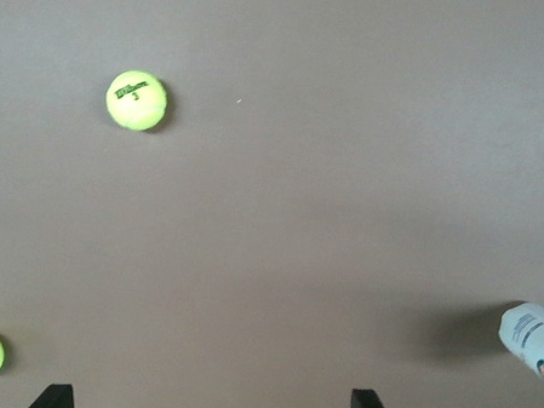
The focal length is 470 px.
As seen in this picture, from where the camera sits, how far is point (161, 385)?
0.653 m

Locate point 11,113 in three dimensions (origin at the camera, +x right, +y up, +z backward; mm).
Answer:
(-338, 118, -595)

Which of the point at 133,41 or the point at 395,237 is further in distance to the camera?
the point at 395,237

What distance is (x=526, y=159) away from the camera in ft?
2.036

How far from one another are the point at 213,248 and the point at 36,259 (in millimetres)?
246

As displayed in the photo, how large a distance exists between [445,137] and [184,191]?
34.0 cm

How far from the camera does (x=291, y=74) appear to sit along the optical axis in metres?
0.598

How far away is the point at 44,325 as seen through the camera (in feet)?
2.088

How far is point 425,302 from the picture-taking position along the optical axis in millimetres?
644

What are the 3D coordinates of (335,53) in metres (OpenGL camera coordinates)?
(0.076, 0.183, -0.596)

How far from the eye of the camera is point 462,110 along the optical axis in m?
0.610

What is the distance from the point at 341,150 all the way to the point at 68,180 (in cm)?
35.9

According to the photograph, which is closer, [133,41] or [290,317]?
[133,41]

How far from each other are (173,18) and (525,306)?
1.923 feet

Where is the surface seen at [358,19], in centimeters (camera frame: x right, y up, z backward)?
(10.3, 22.2, -59.1)

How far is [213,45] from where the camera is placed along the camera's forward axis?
590 mm

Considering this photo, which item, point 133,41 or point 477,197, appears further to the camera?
point 477,197

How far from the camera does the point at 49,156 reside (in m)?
0.604

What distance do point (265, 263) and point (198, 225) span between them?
0.104 metres

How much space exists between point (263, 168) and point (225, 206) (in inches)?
2.73

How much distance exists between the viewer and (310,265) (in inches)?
24.93
